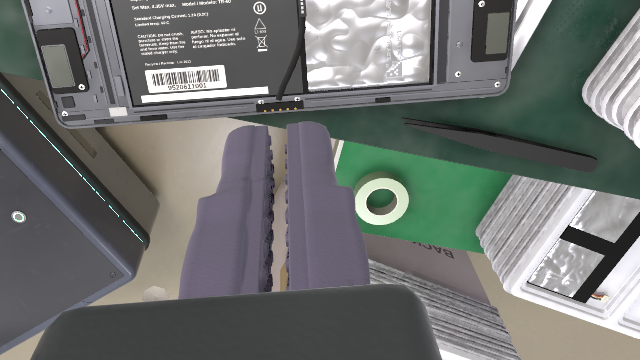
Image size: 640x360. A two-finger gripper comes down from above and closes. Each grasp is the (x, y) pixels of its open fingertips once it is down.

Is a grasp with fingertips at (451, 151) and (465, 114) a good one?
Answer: Yes

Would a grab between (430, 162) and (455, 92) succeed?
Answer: Yes

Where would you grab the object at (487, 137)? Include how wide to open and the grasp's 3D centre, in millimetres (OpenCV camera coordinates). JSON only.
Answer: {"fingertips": [[449, 164], [490, 103]], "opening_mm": 43, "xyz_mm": [87, -26, 354]}

